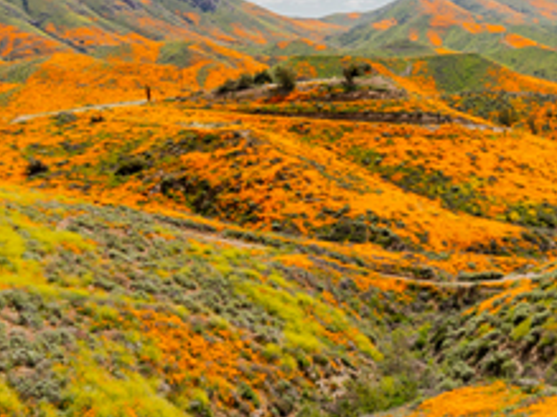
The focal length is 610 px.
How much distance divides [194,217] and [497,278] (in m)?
23.3

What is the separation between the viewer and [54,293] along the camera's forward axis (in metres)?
24.0

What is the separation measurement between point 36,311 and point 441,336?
63.8 feet

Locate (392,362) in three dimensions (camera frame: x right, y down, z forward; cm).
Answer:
(579, 750, 2862)

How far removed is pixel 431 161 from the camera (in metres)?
62.9

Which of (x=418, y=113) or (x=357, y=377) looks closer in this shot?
(x=357, y=377)

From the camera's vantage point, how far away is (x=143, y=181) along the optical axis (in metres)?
58.6

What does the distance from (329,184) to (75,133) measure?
3253 cm

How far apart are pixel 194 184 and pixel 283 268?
76.1 ft

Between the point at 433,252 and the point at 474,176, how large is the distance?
17.7m

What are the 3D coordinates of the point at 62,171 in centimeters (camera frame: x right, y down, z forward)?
(-1945, -308, 6198)

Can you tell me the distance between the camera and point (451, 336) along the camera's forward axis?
3033cm

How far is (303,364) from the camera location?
83.5 feet

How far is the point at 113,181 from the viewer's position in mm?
59222

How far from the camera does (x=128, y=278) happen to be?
28.6 m

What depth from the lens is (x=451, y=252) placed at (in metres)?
45.2

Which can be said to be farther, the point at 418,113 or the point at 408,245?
the point at 418,113

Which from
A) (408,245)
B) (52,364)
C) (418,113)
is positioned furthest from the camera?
(418,113)

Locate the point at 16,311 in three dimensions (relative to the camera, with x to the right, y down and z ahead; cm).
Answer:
(-852, 361, 2195)

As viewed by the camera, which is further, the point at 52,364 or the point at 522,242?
the point at 522,242

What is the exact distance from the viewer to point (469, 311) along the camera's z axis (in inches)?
1301

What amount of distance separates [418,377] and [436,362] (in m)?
2.01

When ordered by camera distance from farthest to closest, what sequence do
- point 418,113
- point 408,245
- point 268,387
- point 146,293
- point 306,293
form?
point 418,113 → point 408,245 → point 306,293 → point 146,293 → point 268,387
